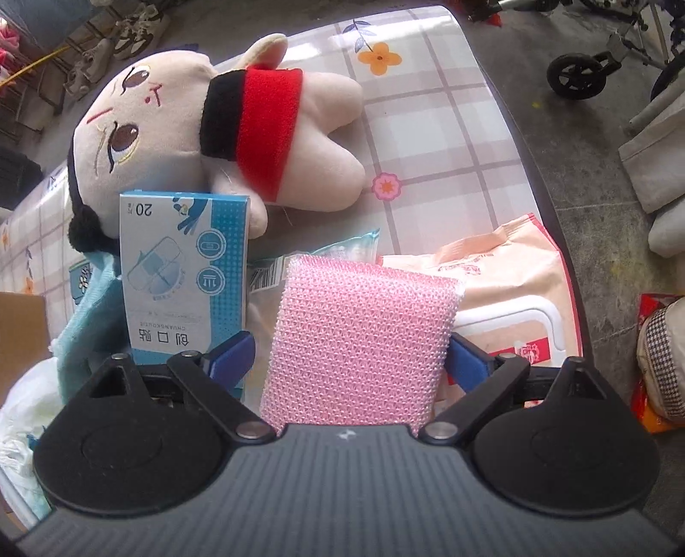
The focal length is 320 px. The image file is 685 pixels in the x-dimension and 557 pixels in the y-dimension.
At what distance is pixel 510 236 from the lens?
0.183 m

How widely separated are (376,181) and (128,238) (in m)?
0.169

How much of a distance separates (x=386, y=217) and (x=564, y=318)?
0.444ft

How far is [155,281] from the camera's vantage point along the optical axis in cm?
15.1

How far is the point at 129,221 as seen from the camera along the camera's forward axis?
0.140 metres

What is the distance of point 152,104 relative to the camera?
15.0cm

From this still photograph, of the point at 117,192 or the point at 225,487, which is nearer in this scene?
the point at 225,487

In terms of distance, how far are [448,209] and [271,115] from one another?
13.4 cm

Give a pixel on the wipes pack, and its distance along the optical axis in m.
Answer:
(505, 279), 0.158 m

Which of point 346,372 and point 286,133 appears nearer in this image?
point 346,372

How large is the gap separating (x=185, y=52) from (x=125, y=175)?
0.322 feet

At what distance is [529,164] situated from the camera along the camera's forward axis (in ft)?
0.705

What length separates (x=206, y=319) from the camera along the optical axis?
162 millimetres

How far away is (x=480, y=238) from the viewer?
18.1cm

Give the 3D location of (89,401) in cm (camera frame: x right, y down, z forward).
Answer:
(-6.1, 3.3, 5.2)

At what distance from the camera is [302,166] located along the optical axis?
7.44 inches

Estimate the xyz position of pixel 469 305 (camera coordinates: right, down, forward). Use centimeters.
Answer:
(6.4, 2.2, 16.1)

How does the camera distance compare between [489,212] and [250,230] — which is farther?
[489,212]

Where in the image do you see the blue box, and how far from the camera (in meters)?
(184, 274), 0.154 meters
